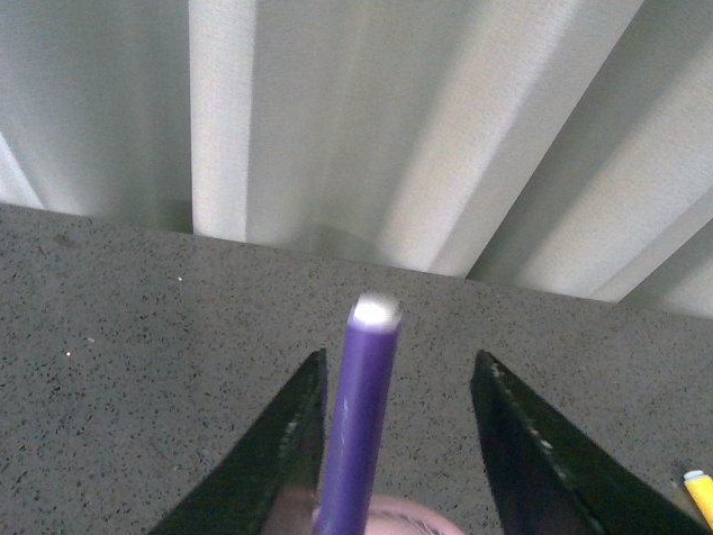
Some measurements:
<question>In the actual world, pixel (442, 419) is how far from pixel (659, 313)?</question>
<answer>27.9 cm.</answer>
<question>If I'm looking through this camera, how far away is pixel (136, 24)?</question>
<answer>26.1 cm.</answer>
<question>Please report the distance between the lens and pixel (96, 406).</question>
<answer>24.4 cm.</answer>
